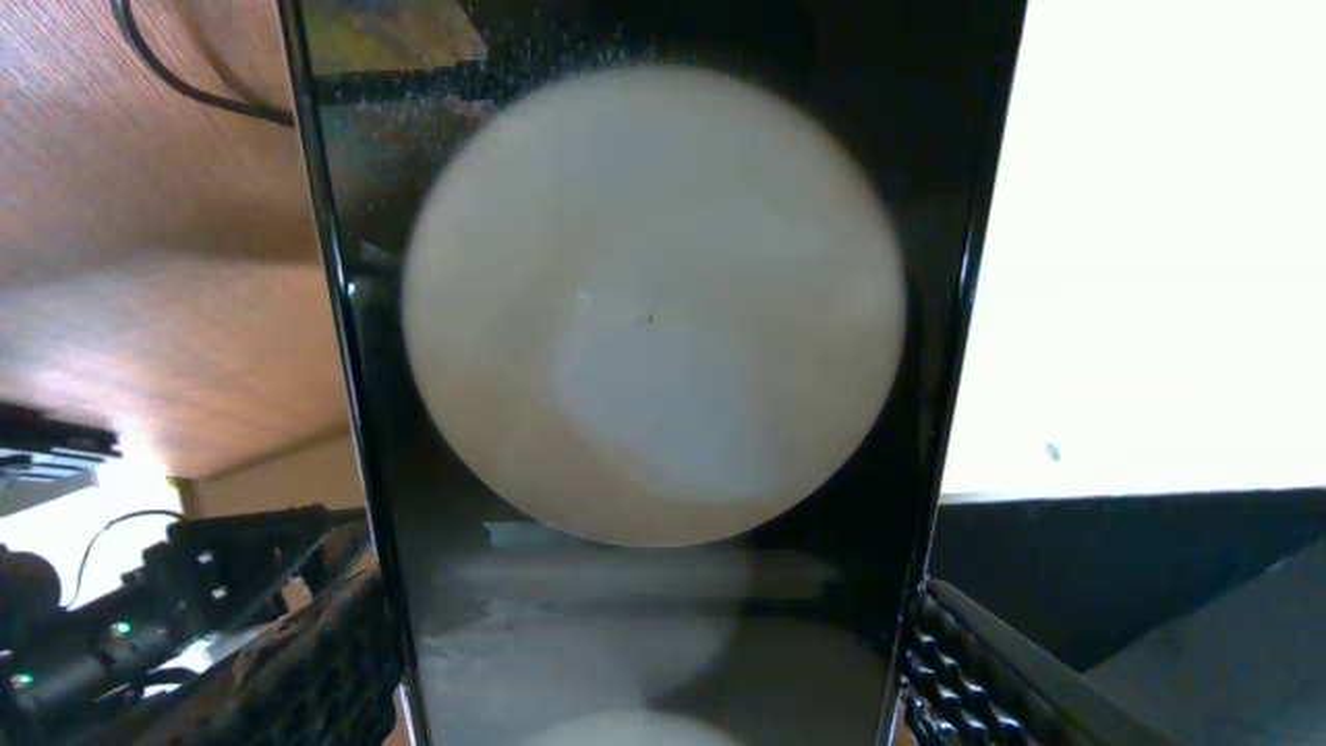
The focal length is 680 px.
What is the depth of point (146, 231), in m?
0.34
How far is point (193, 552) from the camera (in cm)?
36.3
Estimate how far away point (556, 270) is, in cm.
7.4
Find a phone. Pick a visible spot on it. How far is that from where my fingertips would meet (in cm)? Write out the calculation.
Where the fingertips would meet: at (657, 612), depth ≈ 9.5 cm
Phone: at (651, 189), depth ≈ 7.1 cm
Ahead = object depth - fingertip depth = 7.1 - 9.5 = -2.4 cm
Right of the fingertips ≈ 0.0 cm
Down from the fingertips ≈ -5.3 cm
Straight-line distance = √(ahead² + right² + down²) = √((-2.4)² + 0.0² + (-5.3)²) = 5.8 cm
